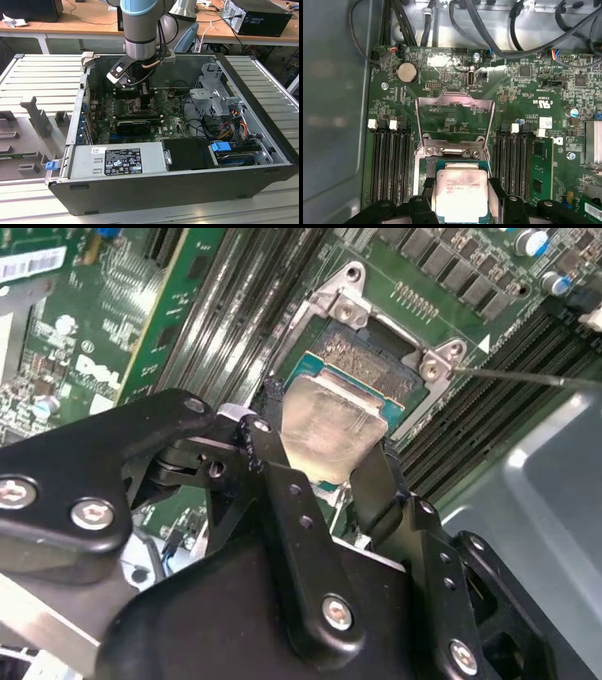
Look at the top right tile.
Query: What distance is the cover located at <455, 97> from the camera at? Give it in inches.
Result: Close to 7 inches.
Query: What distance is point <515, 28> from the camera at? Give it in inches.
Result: Close to 8 inches.
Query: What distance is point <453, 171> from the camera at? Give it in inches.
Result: Close to 6 inches.
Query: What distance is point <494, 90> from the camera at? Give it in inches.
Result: Close to 8 inches.
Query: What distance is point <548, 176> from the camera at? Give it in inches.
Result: Close to 6 inches.
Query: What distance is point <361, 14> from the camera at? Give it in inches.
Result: Close to 7 inches.
